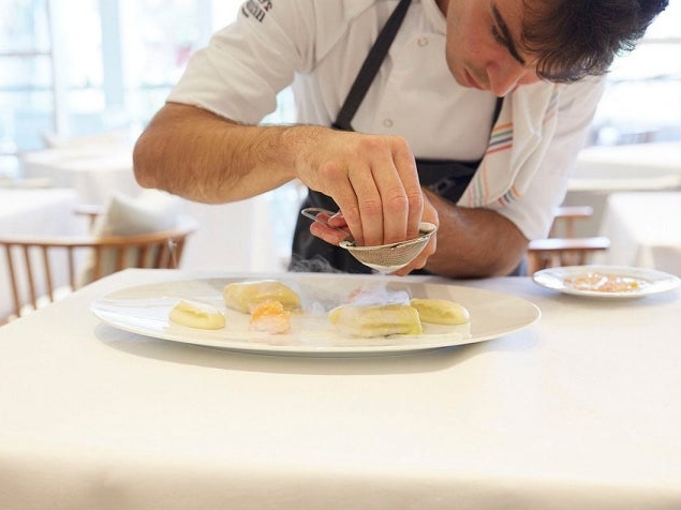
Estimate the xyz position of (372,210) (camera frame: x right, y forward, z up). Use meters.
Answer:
(0.03, 0.97, 0.05)

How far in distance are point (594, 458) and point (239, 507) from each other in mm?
263

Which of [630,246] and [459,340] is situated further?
[630,246]

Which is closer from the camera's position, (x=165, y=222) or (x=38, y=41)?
(x=165, y=222)

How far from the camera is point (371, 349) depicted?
0.88 meters

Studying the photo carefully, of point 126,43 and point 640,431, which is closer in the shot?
point 640,431

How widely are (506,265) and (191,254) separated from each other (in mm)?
2650

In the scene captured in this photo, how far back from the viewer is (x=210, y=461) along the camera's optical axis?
2.26ft

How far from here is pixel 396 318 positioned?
38.2 inches

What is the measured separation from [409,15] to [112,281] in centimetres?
64

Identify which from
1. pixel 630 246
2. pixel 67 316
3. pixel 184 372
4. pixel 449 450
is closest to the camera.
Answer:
pixel 449 450

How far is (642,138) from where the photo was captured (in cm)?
620

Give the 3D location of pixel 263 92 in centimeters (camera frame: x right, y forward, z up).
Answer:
(-12, 151, 26)

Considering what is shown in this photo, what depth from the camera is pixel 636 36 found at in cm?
118

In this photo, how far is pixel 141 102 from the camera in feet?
24.5

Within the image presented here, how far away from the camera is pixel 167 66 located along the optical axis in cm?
735

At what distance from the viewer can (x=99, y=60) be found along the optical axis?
7.37 meters

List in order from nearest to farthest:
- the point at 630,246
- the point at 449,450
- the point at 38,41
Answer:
1. the point at 449,450
2. the point at 630,246
3. the point at 38,41

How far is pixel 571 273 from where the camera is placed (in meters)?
1.35

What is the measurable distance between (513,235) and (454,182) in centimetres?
15

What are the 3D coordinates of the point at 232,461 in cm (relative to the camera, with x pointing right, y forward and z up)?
(-8, 69, -15)

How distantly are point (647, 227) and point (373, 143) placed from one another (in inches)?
57.4

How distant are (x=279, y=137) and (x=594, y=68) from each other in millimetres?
420
